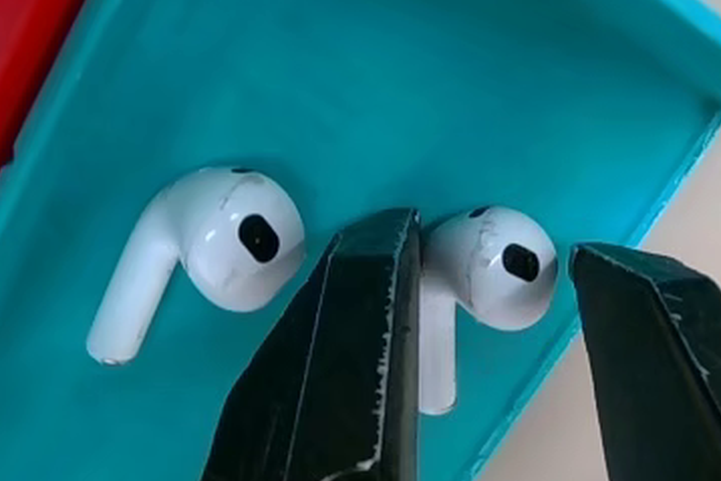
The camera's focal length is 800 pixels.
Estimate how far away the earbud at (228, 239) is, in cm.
9.5
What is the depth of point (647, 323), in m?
0.077
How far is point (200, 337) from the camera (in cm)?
10.3
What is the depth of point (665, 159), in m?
0.114
